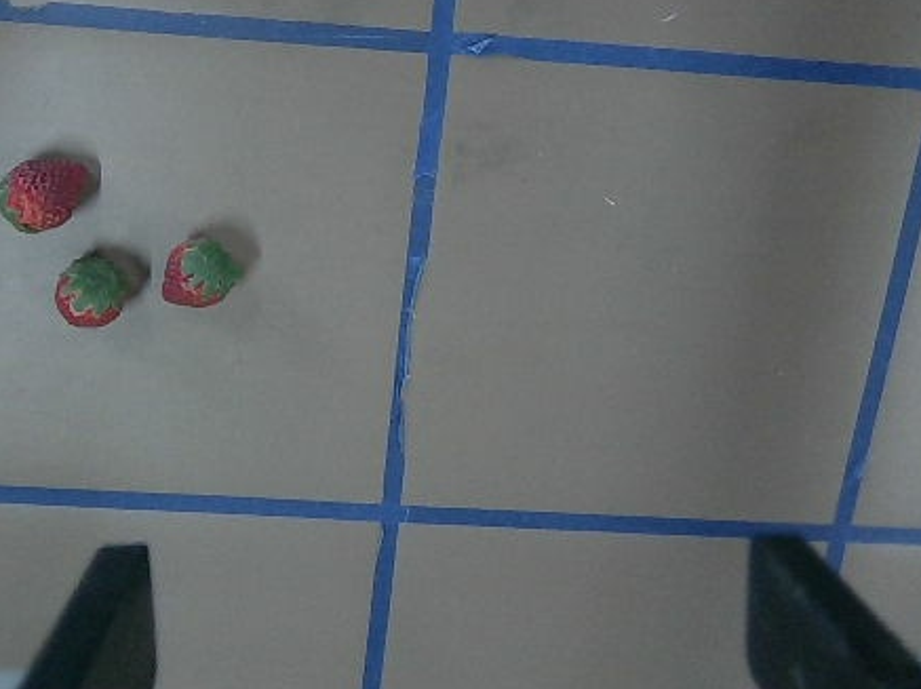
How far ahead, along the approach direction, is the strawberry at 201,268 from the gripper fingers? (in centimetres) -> Still 26.9 cm.
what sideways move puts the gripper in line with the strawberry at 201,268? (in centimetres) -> Close to 8.9 cm to the left.
